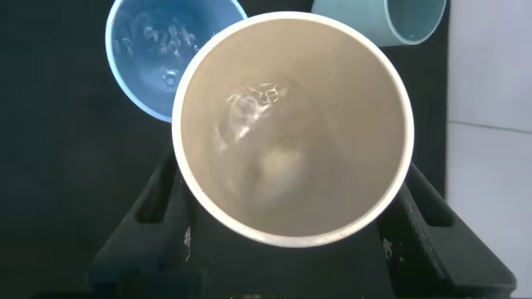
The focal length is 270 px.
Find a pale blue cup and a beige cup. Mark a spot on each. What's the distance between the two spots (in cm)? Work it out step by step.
Pale blue cup: at (160, 30), depth: about 21.2 cm
Beige cup: at (293, 124), depth: about 12.6 cm
Offset across the image: about 12.7 cm
Depth offset = 21.2 - 12.6 = 8.6 cm
Straight-line distance = sqrt(offset across the image^2 + depth offset^2) = sqrt(12.7^2 + 8.6^2) = 15.3 cm
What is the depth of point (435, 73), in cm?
40.1
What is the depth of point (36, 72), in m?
0.19
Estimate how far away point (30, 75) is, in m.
0.19
